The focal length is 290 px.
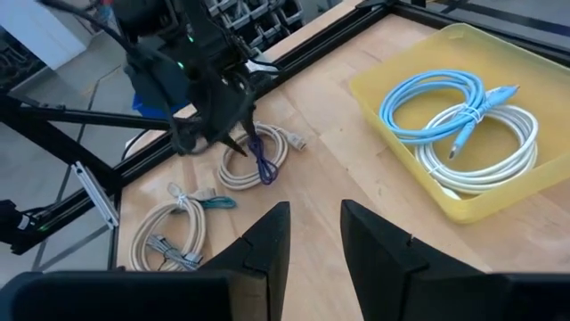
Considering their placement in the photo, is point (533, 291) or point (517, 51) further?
point (517, 51)

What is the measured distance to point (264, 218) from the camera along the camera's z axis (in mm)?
87

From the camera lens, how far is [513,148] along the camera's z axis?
0.341 metres

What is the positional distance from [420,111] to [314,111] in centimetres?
18.8

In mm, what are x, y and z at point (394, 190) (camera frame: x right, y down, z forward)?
(142, 36, 380)

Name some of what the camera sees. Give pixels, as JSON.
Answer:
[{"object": "light blue cable coil", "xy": [427, 94]}, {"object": "white cable coil", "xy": [494, 146]}]

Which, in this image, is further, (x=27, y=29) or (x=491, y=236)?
(x=27, y=29)

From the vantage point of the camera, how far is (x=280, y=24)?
87.14 inches

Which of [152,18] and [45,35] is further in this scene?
[45,35]

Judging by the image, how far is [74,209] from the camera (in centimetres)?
67.2

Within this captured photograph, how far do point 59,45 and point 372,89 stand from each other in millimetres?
6244

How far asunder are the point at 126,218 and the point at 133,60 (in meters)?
0.398

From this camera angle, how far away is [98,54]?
5086mm

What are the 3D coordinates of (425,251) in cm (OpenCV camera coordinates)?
(3.2, 2.0, 6.6)

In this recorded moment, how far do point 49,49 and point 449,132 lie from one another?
6.464 m

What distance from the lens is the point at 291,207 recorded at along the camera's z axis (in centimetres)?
43.2

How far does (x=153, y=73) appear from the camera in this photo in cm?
31.8

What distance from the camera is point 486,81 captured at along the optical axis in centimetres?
40.8
